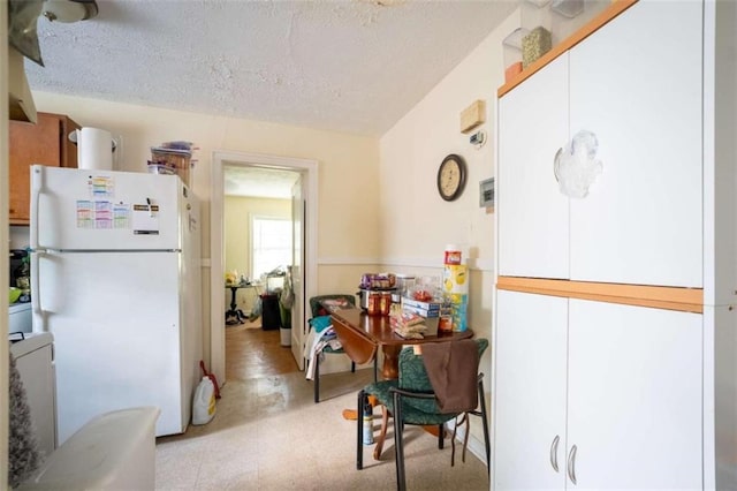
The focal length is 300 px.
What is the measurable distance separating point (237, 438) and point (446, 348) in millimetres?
1632

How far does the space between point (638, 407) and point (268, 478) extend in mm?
1754

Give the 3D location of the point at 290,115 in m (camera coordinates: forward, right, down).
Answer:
(2.87, -0.74, -1.23)

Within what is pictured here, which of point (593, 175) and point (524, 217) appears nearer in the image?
point (593, 175)

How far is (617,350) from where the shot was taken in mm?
803

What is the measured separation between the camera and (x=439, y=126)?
2303mm

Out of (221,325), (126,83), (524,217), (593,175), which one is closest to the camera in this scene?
(593,175)

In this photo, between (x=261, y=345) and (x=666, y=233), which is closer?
(x=666, y=233)

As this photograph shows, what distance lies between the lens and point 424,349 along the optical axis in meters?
1.35

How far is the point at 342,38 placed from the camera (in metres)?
1.79

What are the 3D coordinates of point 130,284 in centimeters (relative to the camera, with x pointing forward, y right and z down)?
(191, -151, 24)

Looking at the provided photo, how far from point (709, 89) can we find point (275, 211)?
6.41m

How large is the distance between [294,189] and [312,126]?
42.4 inches

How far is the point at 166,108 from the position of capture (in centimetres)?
271

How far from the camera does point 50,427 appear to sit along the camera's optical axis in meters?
1.26

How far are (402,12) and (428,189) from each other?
120 cm

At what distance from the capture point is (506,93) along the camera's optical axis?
120 cm

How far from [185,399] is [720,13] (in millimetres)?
2977

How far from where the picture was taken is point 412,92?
7.96 feet

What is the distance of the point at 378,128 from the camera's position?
10.3 feet

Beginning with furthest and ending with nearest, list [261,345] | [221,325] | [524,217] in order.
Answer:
[261,345], [221,325], [524,217]

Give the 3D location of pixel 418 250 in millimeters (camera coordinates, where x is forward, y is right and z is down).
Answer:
(2586, 430, 44)

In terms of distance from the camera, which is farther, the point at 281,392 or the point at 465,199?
the point at 281,392
